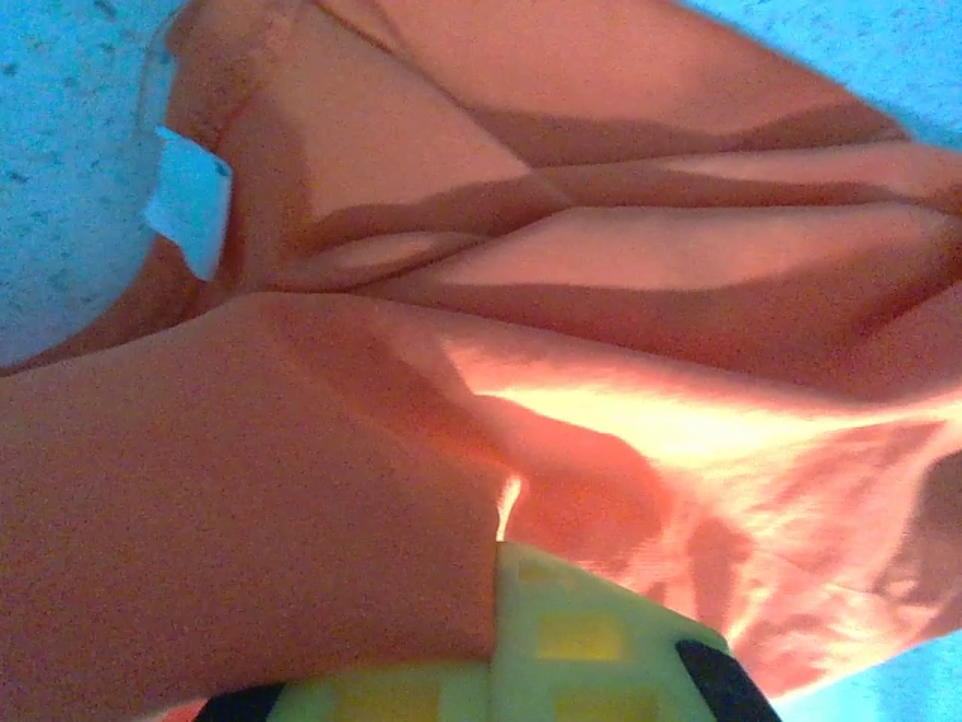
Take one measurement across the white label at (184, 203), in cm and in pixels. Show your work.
True size: about 1.5 cm
Edges: (151, 198), (229, 210)
Apparent size = sqrt((229 - 151)^2 + (210 - 198)^2) = 79 px
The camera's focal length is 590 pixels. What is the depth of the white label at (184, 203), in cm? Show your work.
Distance from the camera = focal length * true size / apparent size = 590 * 1.5 / 79 = 11.2 cm
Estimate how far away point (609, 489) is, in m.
0.181
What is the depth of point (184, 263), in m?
0.125
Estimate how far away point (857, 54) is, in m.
0.184
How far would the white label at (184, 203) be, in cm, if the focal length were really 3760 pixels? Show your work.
Distance from the camera = focal length * true size / apparent size = 3760 * 1.5 / 79 = 71.4 cm
